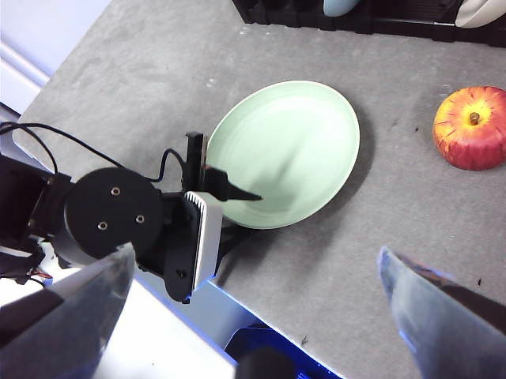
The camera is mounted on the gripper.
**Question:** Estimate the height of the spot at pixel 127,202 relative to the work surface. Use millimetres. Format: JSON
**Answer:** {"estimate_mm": 201}

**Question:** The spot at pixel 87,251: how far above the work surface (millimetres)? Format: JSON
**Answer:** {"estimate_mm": 210}

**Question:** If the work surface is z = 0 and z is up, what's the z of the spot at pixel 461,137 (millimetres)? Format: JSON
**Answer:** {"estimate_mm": 59}

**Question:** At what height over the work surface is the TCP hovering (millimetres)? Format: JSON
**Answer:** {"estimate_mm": 236}

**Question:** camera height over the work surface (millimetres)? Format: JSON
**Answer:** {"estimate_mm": 355}

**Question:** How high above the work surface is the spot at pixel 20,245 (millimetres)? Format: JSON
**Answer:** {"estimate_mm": 214}

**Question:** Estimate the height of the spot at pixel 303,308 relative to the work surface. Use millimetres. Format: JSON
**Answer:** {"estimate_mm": 0}

